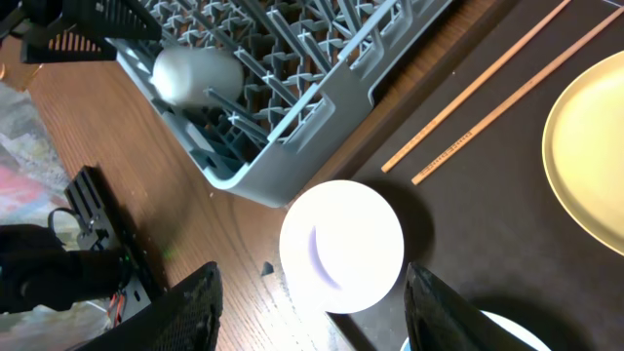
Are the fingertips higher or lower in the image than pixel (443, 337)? higher
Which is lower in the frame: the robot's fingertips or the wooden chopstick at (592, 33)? the robot's fingertips
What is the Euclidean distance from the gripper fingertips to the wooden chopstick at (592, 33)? 35.6 cm
